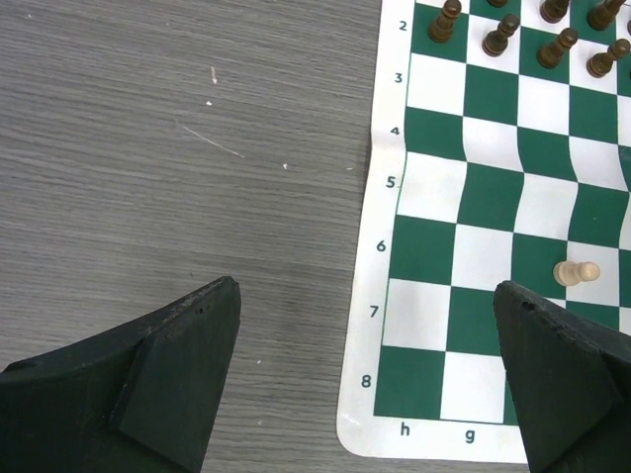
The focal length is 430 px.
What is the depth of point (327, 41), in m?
0.260
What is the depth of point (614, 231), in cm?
27.1
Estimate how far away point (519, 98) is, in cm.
27.7
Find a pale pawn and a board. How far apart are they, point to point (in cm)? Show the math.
Pale pawn: at (572, 272), depth ~ 25.0 cm
Board: at (543, 167), depth ~ 26.8 cm
Offset in the image plane ~ 6.5 cm
Depth offset = 26.8 - 25.0 = 1.8 cm
Straight-line distance = sqrt(offset in the image plane**2 + depth offset**2) = sqrt(6.5**2 + 1.8**2) = 6.7 cm
